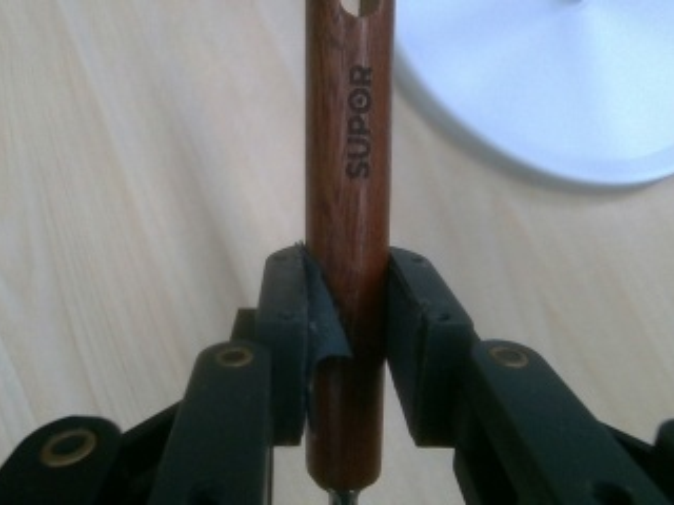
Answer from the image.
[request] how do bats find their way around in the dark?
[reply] most bats use echolocation, making high-pitched calls and listening for the echoes.
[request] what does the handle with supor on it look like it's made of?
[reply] wood
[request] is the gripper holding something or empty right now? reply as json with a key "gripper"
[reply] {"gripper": "holding something"}
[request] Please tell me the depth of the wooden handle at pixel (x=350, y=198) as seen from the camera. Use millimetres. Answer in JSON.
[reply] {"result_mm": 91}
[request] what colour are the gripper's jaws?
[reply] black
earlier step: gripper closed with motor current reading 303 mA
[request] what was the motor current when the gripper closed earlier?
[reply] 303 mA
